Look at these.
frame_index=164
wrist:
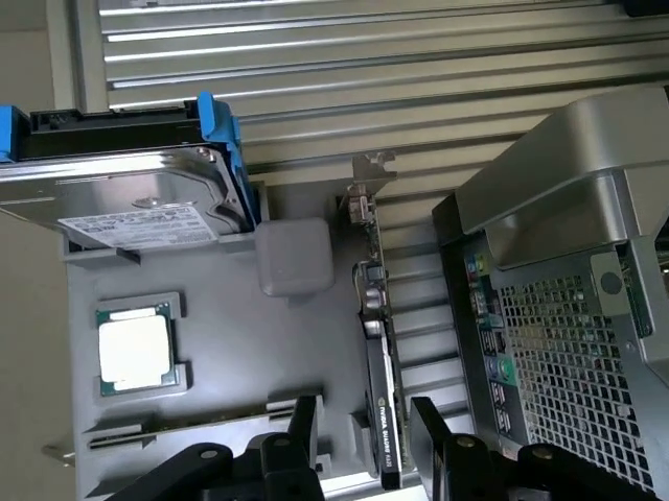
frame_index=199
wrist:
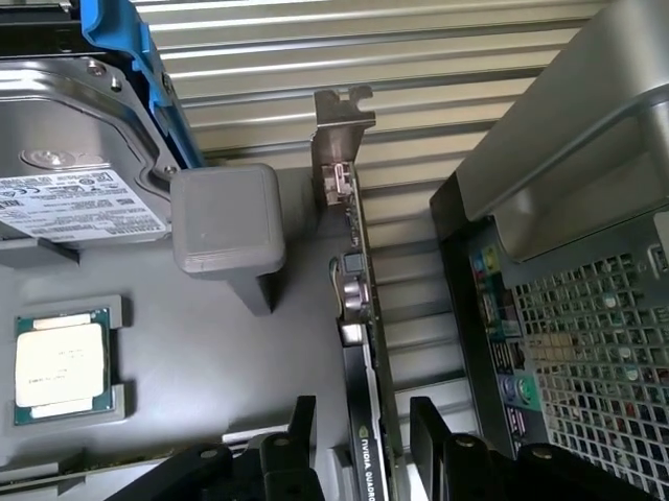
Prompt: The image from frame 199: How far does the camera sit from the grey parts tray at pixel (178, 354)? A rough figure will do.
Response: About 23 centimeters.

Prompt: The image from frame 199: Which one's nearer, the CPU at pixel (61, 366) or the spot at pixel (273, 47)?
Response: The CPU at pixel (61, 366).

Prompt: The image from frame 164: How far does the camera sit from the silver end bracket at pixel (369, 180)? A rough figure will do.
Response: About 18 centimeters.

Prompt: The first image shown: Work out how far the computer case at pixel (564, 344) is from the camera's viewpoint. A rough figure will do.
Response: About 20 centimeters.

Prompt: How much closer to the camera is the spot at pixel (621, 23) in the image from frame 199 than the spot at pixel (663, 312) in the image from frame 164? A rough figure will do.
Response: 5 centimeters.

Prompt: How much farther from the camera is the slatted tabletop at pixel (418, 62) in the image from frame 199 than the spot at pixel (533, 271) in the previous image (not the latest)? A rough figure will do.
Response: 9 centimeters.

